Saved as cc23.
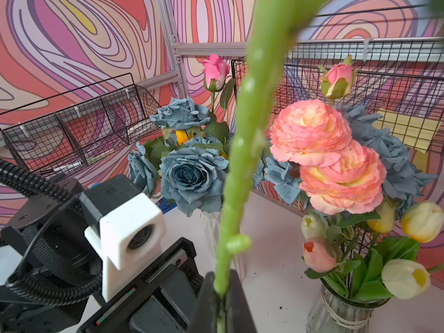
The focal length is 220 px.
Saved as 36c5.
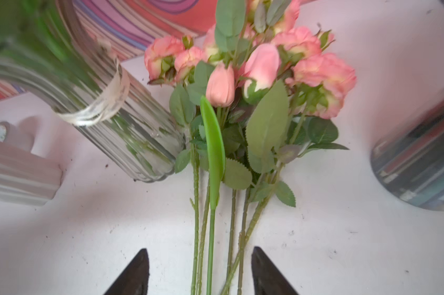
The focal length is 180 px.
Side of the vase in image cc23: right.
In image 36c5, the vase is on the left.
